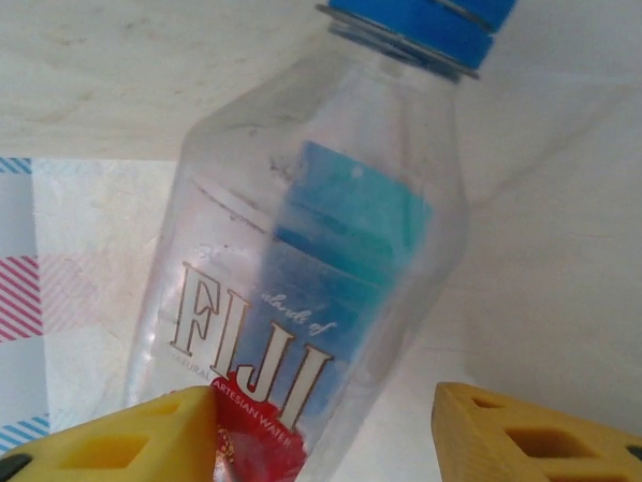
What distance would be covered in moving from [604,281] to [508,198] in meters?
0.025

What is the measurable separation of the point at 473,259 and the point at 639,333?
0.035 m

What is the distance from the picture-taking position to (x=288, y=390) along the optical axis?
0.283ft

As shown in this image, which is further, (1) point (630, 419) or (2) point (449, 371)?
(2) point (449, 371)

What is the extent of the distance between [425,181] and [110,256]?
0.227m

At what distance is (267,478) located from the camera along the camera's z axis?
89mm

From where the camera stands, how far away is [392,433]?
11.9 centimetres

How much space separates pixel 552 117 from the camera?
3.45 inches

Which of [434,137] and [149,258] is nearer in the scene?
[434,137]

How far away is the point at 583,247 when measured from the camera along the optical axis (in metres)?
0.084

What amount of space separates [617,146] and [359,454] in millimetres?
106

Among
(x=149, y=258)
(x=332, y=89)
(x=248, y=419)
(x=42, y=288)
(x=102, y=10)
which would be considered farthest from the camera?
(x=42, y=288)

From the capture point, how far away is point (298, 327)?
85 millimetres

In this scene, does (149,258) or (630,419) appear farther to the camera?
(149,258)

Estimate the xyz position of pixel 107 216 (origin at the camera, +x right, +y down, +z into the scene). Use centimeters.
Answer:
(-13.4, -1.6, 26.4)

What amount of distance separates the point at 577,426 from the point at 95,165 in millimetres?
293

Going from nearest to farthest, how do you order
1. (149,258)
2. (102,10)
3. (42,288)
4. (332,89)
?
(102,10), (332,89), (149,258), (42,288)

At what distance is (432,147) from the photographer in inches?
4.12

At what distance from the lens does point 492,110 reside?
0.096 m

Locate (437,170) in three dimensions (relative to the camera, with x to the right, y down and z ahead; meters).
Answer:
(0.029, -0.017, 0.104)

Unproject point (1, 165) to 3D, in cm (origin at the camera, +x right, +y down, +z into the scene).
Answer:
(-32.9, -7.7, 43.0)

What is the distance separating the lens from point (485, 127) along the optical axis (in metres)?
0.097
